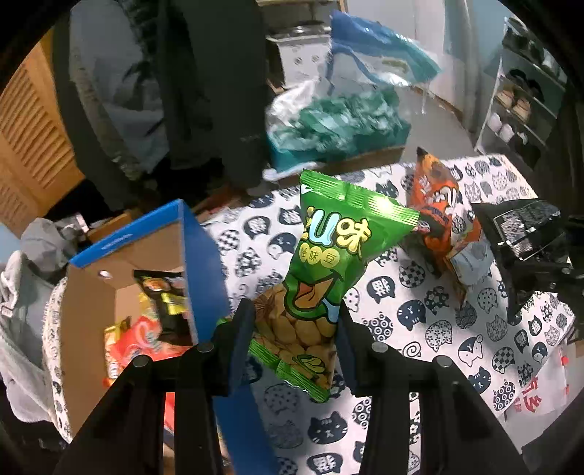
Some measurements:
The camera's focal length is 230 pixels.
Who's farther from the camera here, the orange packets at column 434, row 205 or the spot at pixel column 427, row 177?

Seen from the camera, of the orange packets at column 434, row 205 and the spot at pixel column 427, row 177 the further one is the spot at pixel column 427, row 177.

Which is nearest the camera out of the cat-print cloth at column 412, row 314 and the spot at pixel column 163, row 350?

The cat-print cloth at column 412, row 314 and the spot at pixel column 163, row 350 differ in depth, and the closer of them is the spot at pixel column 163, row 350.

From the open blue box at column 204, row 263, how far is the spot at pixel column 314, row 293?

The real-world distance between the open blue box at column 204, row 263 and the spot at pixel column 314, row 293 is approximately 6.2 inches.

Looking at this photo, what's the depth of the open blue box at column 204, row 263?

The camera depth at the open blue box at column 204, row 263 is 8.8 inches.

